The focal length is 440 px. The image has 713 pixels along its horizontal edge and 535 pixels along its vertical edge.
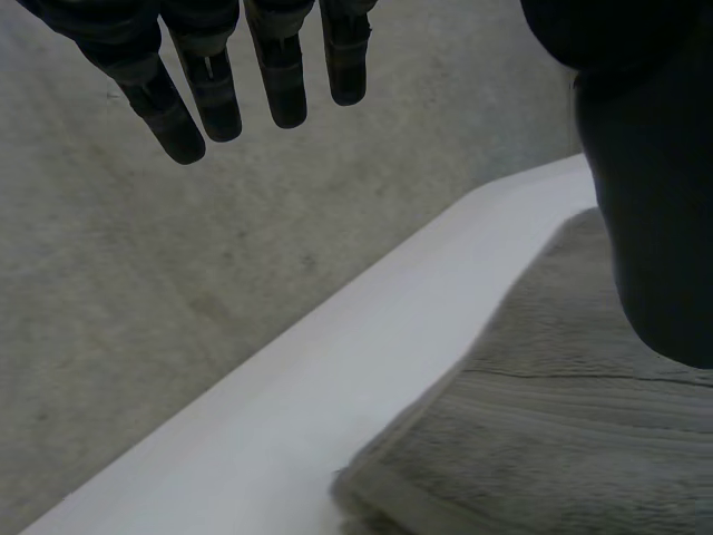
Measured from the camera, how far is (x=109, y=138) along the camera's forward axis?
60.0cm

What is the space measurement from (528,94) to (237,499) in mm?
1124

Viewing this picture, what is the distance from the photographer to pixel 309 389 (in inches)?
19.33

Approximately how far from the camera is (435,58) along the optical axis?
943 millimetres

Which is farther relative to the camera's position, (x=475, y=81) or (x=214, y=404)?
(x=475, y=81)

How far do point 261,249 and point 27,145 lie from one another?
330 millimetres

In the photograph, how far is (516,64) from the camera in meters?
1.096

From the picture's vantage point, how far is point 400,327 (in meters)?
0.526

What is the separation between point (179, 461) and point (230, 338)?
0.702 ft

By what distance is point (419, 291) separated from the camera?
600 mm

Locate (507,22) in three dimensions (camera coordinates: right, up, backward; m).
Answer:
(0.376, 0.623, -1.087)

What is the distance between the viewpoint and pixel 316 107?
2.549 ft

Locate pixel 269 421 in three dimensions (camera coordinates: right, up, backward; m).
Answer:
(-0.094, -0.160, -0.465)

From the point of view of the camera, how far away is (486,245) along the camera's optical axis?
25.38 inches

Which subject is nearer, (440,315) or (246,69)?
(440,315)

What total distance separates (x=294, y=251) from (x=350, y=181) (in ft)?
0.573

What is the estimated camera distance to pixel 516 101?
108.6cm

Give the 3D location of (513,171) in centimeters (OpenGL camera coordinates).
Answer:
(37.6, 24.2, -105.5)

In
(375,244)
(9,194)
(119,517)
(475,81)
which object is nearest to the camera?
(119,517)

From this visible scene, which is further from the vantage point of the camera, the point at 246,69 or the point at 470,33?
the point at 470,33

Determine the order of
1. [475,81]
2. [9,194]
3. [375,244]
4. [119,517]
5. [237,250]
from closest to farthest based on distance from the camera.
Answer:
[119,517] < [9,194] < [237,250] < [375,244] < [475,81]

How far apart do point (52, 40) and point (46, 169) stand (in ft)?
0.573

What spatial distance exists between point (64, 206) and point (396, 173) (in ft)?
1.821
